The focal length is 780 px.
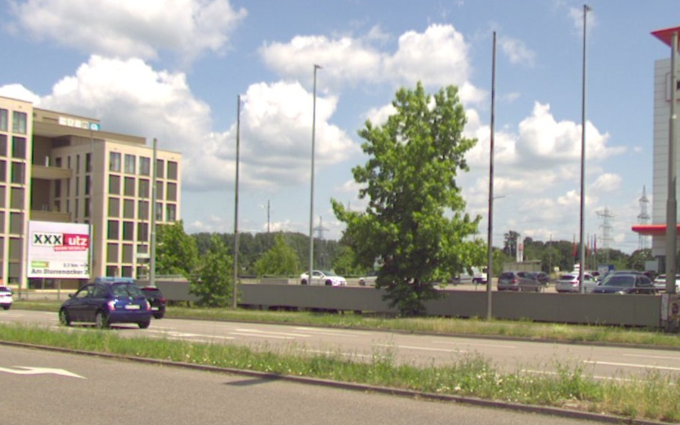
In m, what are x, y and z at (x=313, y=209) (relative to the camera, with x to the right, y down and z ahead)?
(-1.51, -0.16, 46.96)

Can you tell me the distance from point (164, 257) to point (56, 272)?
14138 millimetres

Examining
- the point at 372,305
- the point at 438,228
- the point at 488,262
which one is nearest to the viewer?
the point at 438,228

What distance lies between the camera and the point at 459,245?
33.6 m

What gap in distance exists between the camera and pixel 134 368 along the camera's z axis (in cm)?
1286

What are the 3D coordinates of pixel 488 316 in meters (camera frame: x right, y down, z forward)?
(5.91, 4.02, 30.44)

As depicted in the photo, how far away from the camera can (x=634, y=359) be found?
1749cm

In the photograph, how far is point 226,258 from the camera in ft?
150

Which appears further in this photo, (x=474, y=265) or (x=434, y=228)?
(x=474, y=265)

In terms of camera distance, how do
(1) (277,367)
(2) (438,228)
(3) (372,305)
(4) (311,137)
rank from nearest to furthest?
(1) (277,367), (2) (438,228), (3) (372,305), (4) (311,137)

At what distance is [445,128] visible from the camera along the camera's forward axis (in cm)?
3506

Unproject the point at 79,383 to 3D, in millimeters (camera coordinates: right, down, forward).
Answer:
(-3588, 2321, 11130)

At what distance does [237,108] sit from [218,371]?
107 ft

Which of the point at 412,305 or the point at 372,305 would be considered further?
the point at 372,305

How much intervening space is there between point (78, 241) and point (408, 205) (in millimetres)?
37795

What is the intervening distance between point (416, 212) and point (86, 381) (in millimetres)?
24039

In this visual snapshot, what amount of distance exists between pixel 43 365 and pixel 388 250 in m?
22.5

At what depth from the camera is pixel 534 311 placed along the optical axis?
3560 centimetres

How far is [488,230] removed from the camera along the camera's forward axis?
30.7 metres

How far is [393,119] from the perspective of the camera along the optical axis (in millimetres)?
35057

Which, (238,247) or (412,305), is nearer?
(412,305)

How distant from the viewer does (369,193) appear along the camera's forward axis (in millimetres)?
34803

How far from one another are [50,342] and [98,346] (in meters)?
1.46
